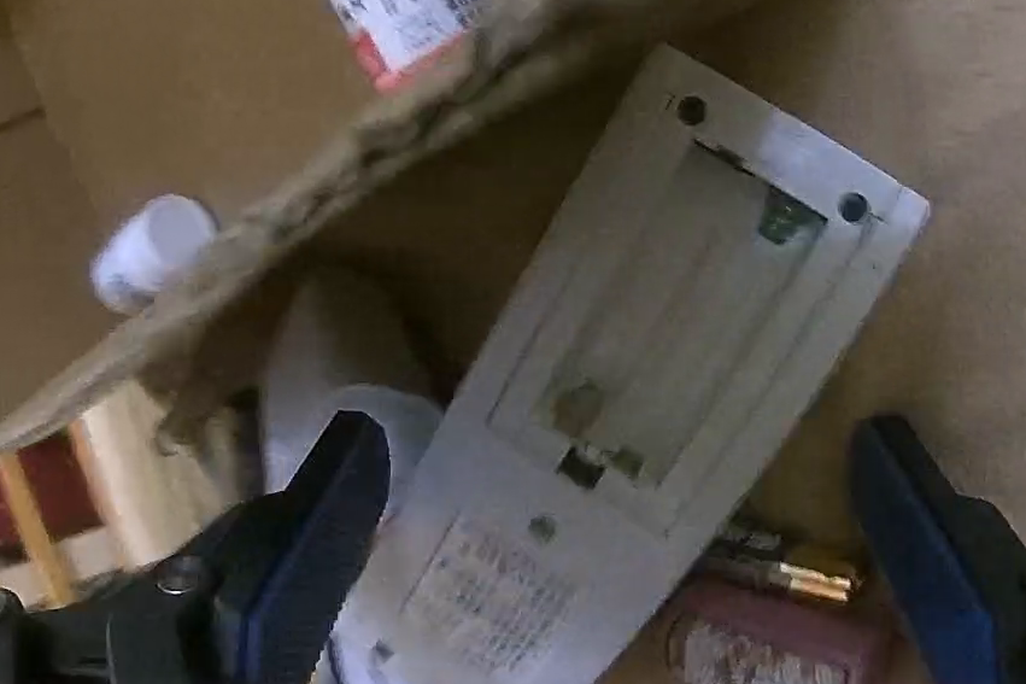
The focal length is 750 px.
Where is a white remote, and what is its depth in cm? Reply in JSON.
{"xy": [689, 362], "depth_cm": 9.2}
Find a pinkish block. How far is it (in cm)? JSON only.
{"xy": [773, 676], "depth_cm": 10.4}
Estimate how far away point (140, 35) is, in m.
0.181
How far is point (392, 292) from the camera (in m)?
0.155
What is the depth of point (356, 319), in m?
0.145
